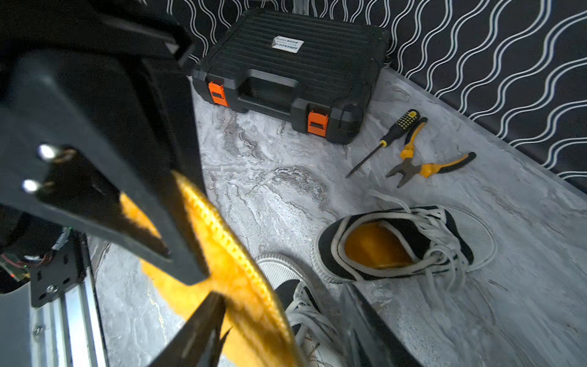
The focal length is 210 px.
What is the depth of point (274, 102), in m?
0.417
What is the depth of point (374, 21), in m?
0.510
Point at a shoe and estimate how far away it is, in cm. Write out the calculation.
Location: (404, 241)
Opposite edges: (319, 234), (495, 244)
Span in pixels = sqrt((495 - 319)**2 + (244 - 234)**2) = 176 px
Real span ~ 23.4 cm
Distance = focal length * real span / span in pixels = 210 * 23.4 / 176 = 27.9 cm
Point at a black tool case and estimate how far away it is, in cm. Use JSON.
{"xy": [312, 87], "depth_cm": 38.3}
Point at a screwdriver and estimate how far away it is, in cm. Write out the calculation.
Location: (406, 121)
Opposite edges: (347, 177), (417, 111)
Span in pixels = sqrt((417 - 347)**2 + (177 - 111)**2) = 96 px
Real span ~ 18.6 cm
Distance = focal length * real span / span in pixels = 210 * 18.6 / 96 = 40.7 cm
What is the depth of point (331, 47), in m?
0.435
